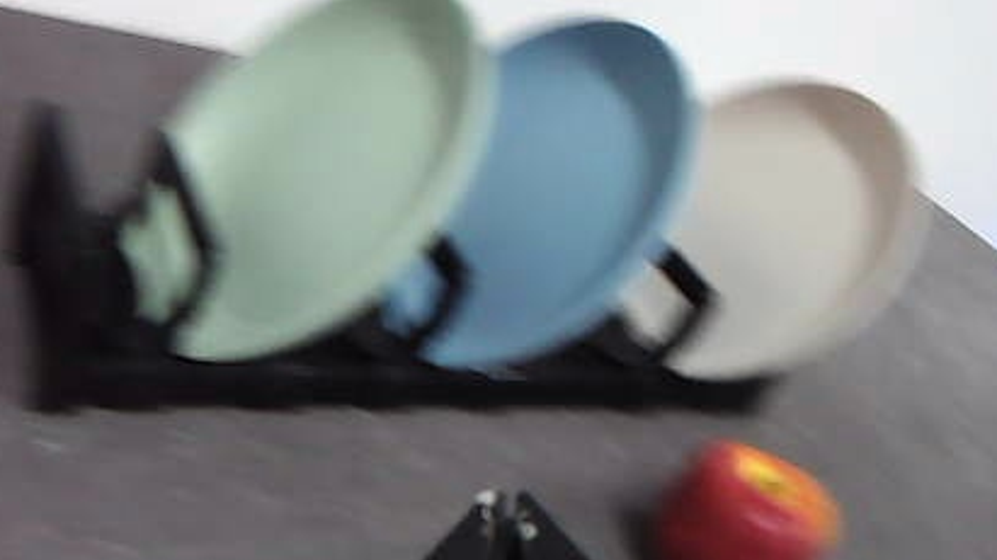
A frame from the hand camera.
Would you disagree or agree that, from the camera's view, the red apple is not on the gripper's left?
Agree.
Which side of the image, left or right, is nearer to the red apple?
Right.
